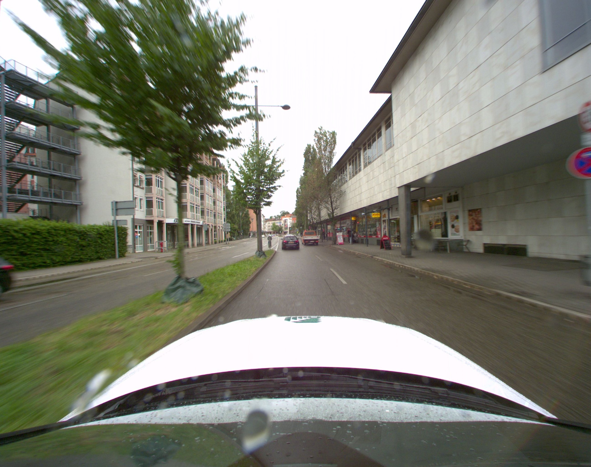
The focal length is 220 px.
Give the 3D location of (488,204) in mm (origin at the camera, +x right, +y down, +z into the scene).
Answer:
(9636, -1374, 11300)

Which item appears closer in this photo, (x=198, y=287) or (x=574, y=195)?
(x=198, y=287)

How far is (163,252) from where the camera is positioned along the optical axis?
24489mm

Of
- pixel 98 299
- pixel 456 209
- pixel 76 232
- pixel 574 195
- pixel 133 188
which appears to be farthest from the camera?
pixel 133 188

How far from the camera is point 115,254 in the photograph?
18531mm

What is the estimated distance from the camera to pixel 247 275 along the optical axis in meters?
7.57

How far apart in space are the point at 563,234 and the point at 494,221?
2.74 meters

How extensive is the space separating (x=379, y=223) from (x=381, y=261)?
10.8 meters

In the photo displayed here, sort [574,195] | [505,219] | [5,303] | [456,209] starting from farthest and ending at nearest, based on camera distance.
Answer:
[456,209]
[505,219]
[574,195]
[5,303]

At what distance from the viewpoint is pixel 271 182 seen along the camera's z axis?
42.9 feet

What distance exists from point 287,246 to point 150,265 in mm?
10932

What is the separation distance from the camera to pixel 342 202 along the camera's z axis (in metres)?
28.2

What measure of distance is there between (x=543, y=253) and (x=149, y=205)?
123 ft

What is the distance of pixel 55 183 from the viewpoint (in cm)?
2780

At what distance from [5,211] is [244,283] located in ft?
96.1

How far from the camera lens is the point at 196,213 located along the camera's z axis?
35.9 metres

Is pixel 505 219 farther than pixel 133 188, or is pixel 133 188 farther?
pixel 133 188

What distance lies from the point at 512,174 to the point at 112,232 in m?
26.6

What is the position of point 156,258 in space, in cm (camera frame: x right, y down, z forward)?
(-1268, 227, 1956)

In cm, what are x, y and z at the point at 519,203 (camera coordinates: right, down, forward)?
(977, -127, 982)

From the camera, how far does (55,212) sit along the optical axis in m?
27.8

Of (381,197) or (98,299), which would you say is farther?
(381,197)

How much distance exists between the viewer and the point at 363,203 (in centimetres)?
2121
